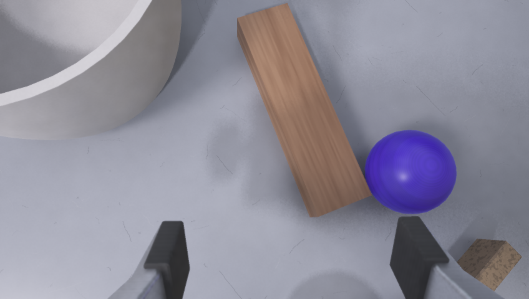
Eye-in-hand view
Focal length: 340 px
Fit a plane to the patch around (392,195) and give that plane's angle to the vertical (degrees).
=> 27°
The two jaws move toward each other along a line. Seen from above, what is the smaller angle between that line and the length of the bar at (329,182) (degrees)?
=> 70°
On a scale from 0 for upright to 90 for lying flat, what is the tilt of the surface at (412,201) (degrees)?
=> 38°
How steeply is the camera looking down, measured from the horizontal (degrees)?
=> 77°
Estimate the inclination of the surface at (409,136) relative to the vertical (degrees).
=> 40°
